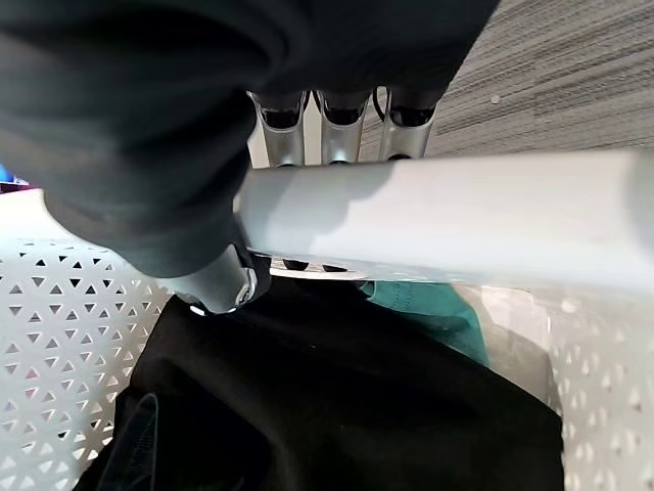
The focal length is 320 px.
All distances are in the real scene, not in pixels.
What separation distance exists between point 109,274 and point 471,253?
0.753 ft

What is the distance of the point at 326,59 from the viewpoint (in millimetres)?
55

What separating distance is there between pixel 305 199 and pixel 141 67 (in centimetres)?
4.4

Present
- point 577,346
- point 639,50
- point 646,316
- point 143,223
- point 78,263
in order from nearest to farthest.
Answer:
point 143,223
point 646,316
point 577,346
point 78,263
point 639,50

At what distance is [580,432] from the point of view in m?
0.13

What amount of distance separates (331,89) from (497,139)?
73.9 centimetres

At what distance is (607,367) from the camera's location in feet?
0.38

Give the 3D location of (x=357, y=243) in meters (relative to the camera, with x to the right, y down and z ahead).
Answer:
(0.010, -0.004, 0.072)

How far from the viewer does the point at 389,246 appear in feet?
0.23

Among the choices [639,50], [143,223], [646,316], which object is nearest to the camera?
[143,223]

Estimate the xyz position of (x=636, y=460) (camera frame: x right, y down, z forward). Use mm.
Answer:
(101, 62, 98)

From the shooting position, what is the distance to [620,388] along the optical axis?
108 millimetres

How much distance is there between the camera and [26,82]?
0.109 ft

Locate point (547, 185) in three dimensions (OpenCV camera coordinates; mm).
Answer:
(40, -13, 55)

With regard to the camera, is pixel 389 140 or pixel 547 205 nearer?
pixel 547 205

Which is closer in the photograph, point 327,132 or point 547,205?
point 547,205

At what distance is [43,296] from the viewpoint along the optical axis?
0.19 metres

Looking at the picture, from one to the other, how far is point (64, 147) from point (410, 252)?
0.06 metres

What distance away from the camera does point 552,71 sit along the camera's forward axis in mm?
587

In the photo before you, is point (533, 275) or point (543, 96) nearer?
point (533, 275)

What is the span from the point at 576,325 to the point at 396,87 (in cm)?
12.8

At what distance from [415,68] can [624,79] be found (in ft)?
2.31

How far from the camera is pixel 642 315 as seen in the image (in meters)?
0.10
